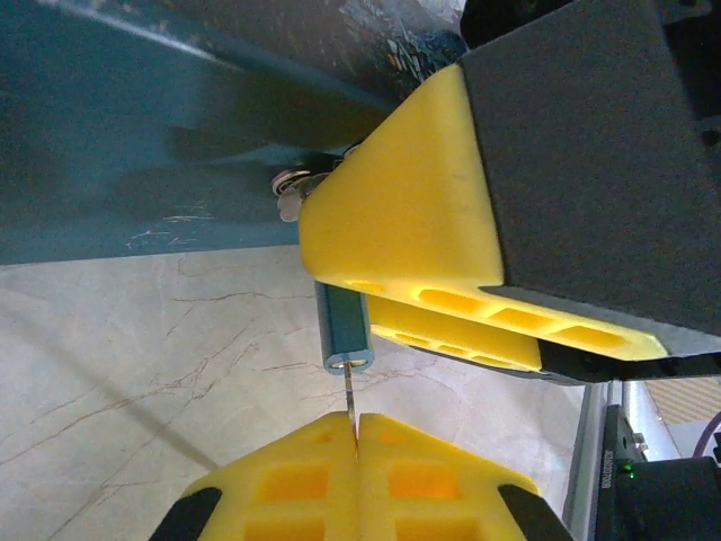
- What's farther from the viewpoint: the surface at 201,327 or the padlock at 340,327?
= surface at 201,327
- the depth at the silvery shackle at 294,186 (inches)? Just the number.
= 3.9
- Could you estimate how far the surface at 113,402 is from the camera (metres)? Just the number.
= 0.097
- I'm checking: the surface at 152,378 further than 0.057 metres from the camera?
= Yes.
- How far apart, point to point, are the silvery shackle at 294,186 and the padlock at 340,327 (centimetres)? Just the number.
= 3.4
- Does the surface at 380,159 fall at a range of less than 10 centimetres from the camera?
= Yes.
